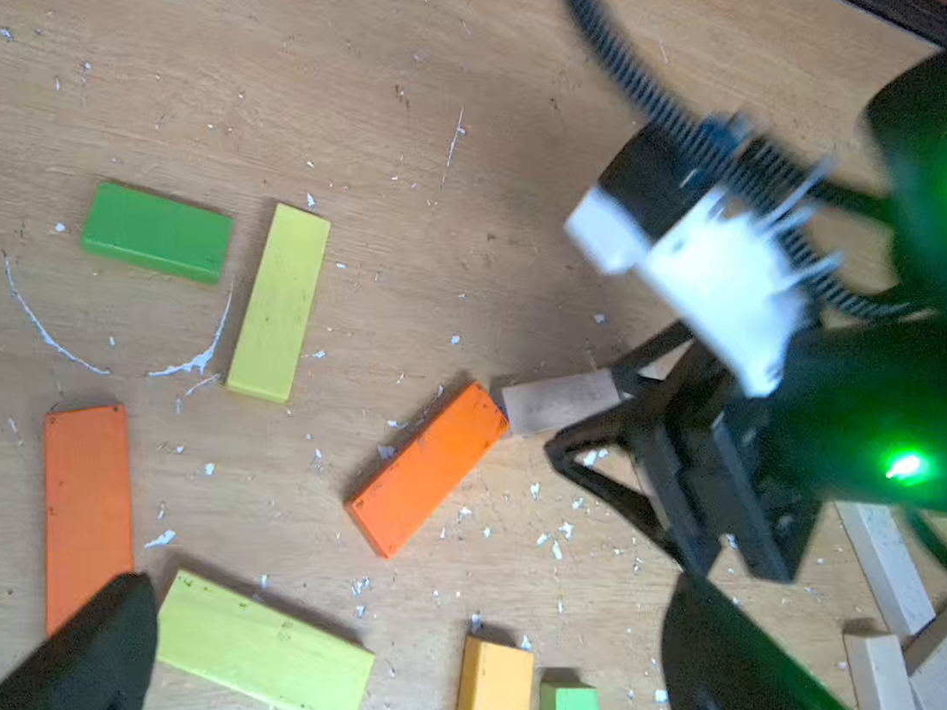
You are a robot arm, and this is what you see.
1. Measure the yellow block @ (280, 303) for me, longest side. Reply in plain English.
The length of the yellow block @ (280, 303) is about 9.0 cm.
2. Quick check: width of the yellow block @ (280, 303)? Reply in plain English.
To grasp the yellow block @ (280, 303), the gripper must open about 3.0 cm.
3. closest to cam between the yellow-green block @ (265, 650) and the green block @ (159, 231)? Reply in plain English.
Comparing how far the yellow-green block @ (265, 650) and the green block @ (159, 231) are from the camera, the nearer is the yellow-green block.
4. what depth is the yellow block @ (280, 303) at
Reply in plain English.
The yellow block @ (280, 303) sits 27.7 cm from the camera.
